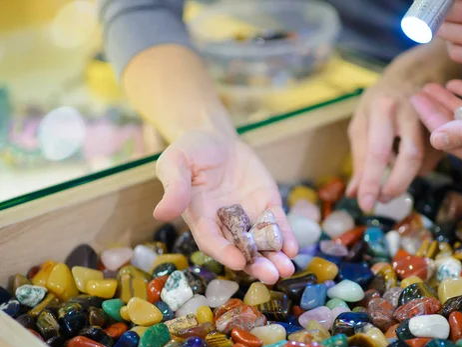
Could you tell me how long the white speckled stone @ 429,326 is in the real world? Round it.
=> 3 cm
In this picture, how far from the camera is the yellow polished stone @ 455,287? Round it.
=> 89 cm
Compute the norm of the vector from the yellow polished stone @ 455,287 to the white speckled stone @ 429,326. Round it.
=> 7 cm
